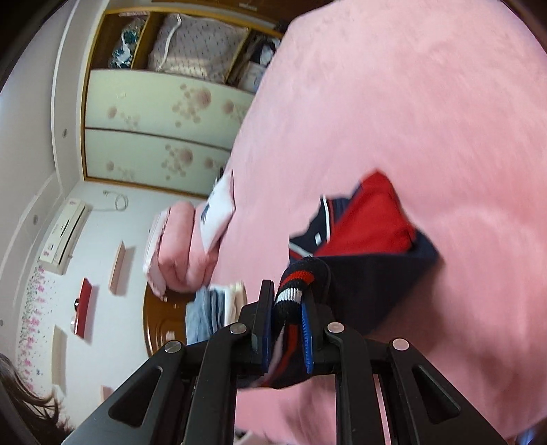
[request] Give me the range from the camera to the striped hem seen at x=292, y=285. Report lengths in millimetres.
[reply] About 102 mm
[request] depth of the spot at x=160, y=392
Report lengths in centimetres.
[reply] About 4.5 cm
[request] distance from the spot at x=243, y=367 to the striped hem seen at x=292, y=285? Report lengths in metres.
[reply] About 0.048 m
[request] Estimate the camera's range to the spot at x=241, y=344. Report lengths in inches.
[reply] About 3.0 in
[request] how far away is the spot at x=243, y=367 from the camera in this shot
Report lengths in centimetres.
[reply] About 6.7 cm
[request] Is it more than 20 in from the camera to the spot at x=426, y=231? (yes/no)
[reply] No
